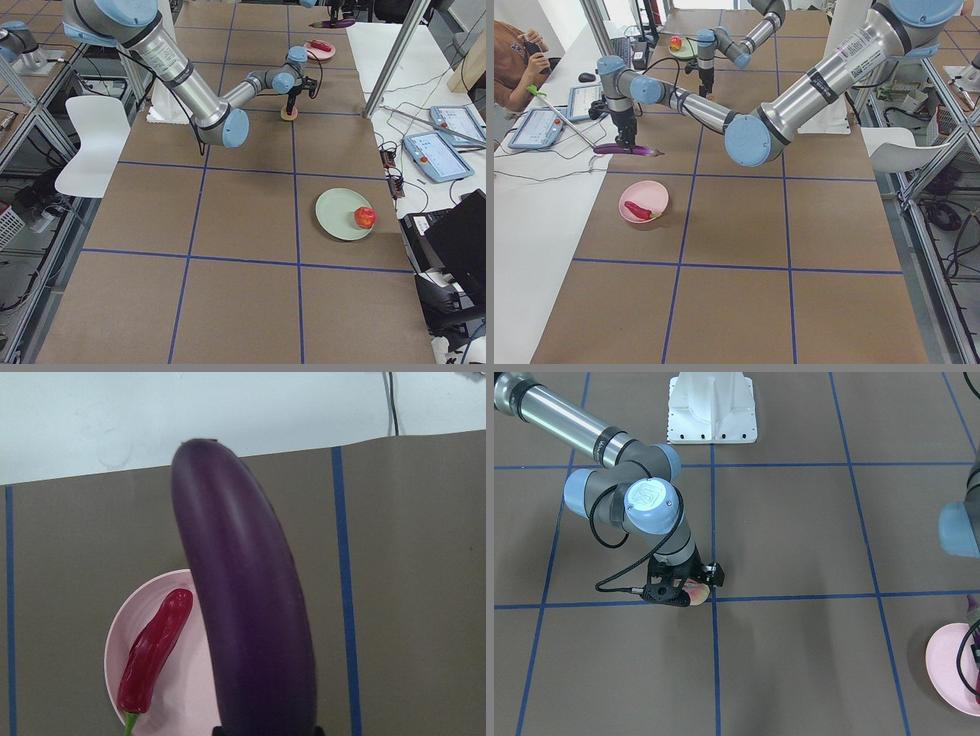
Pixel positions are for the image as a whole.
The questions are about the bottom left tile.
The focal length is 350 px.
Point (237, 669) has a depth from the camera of 9.8 centimeters.
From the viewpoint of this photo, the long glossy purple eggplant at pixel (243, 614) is 9.5 centimeters away.
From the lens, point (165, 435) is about 51.8 centimeters away.
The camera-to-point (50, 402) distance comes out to 55.9 centimeters.
